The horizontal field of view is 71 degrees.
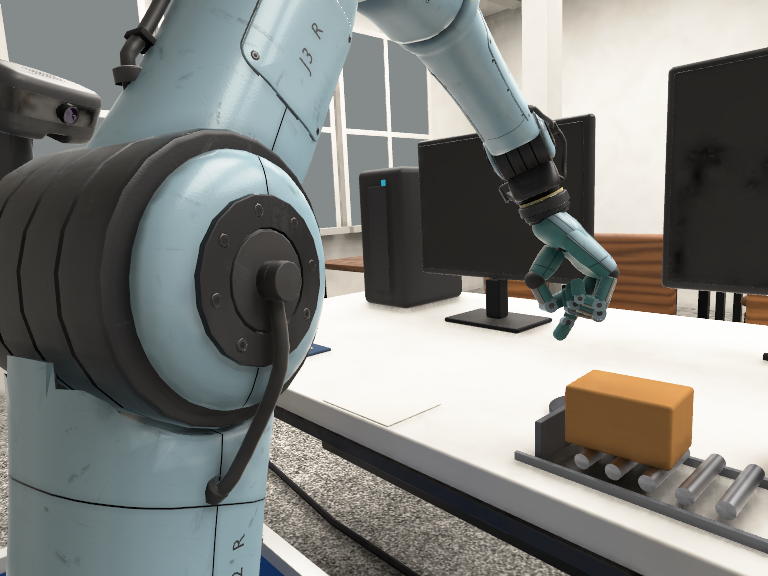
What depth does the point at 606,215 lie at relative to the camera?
556.1 cm

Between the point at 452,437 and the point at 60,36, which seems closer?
the point at 452,437

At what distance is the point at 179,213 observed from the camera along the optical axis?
0.568 feet

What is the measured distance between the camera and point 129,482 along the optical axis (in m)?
0.183

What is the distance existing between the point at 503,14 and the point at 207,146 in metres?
6.839

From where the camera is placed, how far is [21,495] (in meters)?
0.191

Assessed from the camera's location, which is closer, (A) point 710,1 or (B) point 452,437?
(B) point 452,437

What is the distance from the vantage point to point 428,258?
1.712 meters

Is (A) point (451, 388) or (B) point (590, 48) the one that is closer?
(A) point (451, 388)

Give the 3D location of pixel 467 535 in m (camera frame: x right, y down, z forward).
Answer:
(0.280, 0.829, 1.787)

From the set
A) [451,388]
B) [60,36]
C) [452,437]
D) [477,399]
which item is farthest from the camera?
[60,36]

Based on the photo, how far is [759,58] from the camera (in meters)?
1.062

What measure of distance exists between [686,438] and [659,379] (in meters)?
0.397

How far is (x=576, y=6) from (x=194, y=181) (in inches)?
250.86

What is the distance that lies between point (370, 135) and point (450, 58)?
504.1cm

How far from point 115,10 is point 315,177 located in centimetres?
196.2

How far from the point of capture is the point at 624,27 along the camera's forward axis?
517.5cm

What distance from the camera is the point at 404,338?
1.431 metres

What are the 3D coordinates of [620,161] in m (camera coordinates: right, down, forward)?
(2.385, -1.276, 5.379)

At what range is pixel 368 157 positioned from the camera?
534.3 centimetres

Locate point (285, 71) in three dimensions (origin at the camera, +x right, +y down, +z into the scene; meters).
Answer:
(-0.045, -0.099, 0.243)

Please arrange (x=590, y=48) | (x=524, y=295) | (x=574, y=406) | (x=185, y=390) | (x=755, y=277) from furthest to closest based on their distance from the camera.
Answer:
(x=590, y=48) > (x=524, y=295) > (x=755, y=277) > (x=574, y=406) > (x=185, y=390)

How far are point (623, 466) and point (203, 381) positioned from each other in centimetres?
61.2
